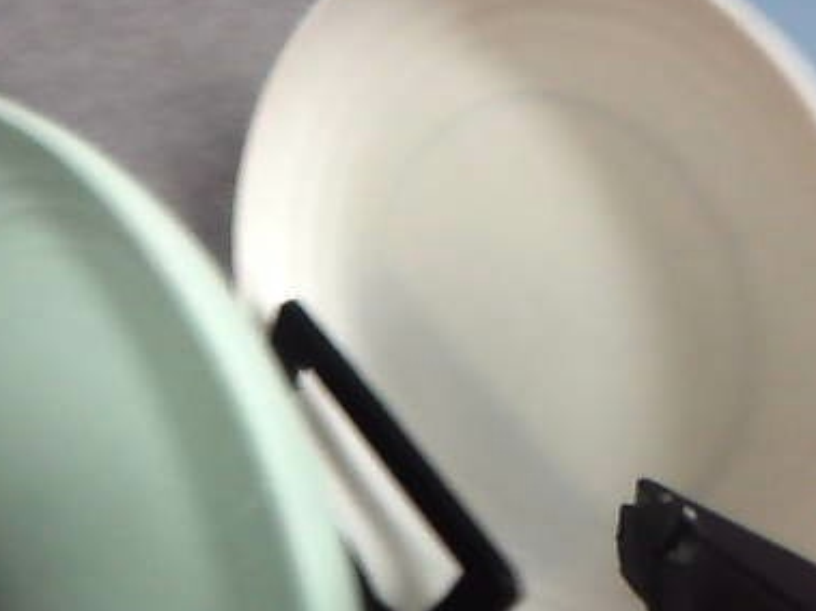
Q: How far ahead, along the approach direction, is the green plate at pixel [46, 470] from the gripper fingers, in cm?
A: 7.6 cm
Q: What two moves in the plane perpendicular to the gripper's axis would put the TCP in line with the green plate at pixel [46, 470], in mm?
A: left: 56 mm; down: 35 mm
